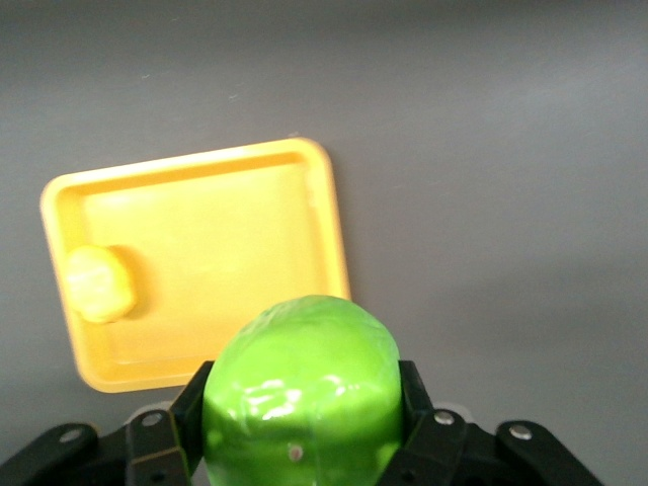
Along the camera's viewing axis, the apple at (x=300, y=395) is 4.5 in out.
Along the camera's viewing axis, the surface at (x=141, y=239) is 18.6 in out.
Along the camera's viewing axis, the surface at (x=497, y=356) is 18.6 in out.
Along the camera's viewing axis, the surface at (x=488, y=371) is 18.7 in out.
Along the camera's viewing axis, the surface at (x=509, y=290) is 18.2 in out.
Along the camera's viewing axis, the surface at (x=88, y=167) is 18.3 in out.
